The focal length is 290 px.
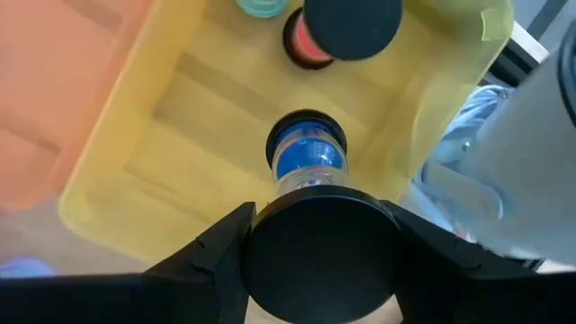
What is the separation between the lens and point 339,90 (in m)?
0.239

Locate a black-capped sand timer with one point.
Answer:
(308, 161)

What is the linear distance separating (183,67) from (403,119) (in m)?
0.180

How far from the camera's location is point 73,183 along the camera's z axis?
6.91 inches

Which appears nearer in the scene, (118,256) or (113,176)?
(113,176)

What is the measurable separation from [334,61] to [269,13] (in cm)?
6.1

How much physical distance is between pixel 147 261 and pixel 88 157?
120 millimetres

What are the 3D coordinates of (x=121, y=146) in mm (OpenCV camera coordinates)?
(-129, -12, 218)

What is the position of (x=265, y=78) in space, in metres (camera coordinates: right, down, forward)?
(-0.022, -0.065, 0.228)

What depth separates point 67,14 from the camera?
0.198 metres

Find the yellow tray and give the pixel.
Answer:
(162, 134)

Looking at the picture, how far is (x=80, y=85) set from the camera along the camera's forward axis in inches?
8.30

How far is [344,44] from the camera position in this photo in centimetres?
13.2

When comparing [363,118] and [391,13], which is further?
[363,118]

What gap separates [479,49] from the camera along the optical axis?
189mm

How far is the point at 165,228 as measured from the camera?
0.821 feet

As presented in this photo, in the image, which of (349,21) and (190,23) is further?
(190,23)

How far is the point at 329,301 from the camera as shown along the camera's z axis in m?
0.085

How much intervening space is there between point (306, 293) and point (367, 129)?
0.191 metres
